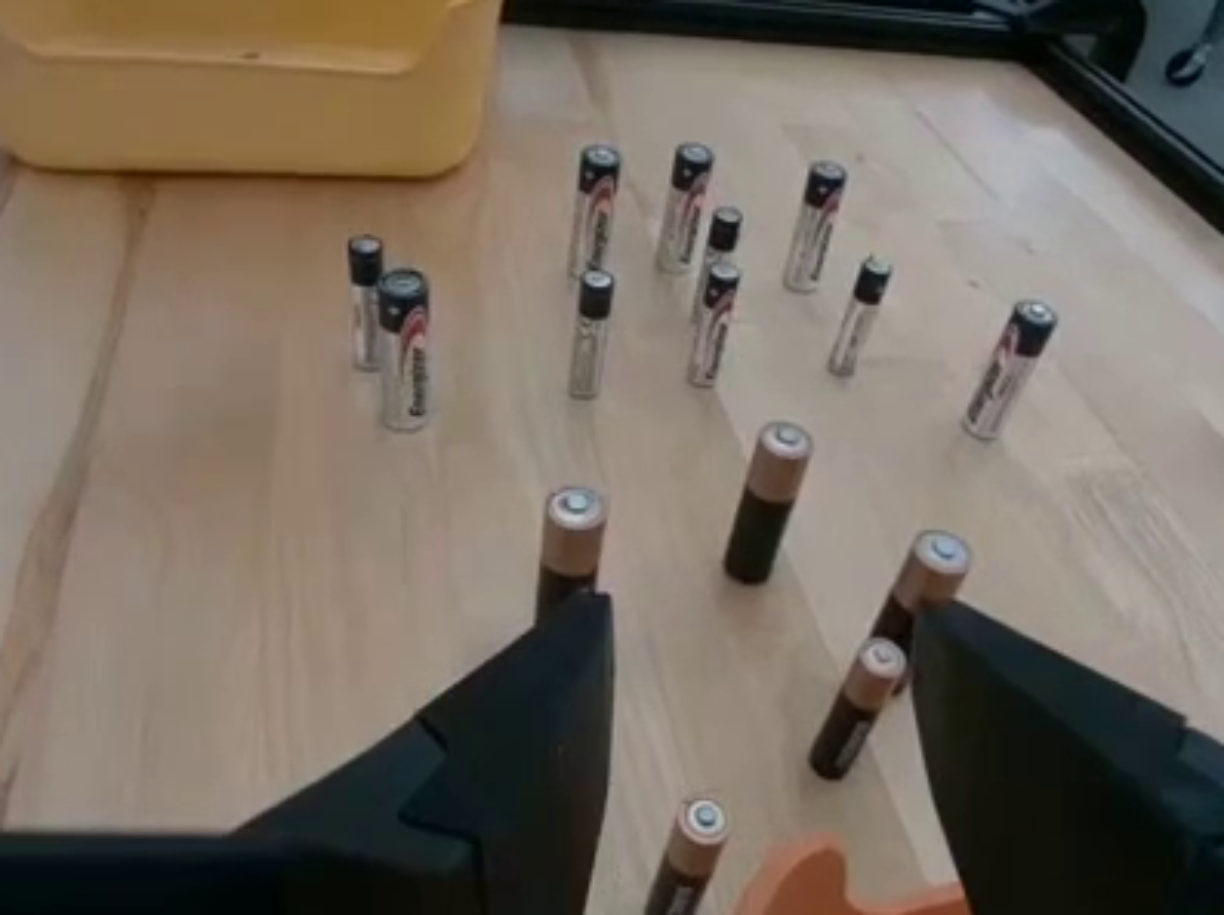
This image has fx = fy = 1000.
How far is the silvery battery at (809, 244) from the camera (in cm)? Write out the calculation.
Real size ≈ 5.0 cm
Endpoints: (797, 292), (832, 161)
Size in pixels = sqrt((832 - 797)^2 + (292 - 161)^2) = 136 px
Distance = focal length * real size / size in pixels = 1000 * 5.0 / 136 = 36.8 cm
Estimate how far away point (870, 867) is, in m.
0.21
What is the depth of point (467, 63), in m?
0.36
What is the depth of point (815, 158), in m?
0.46
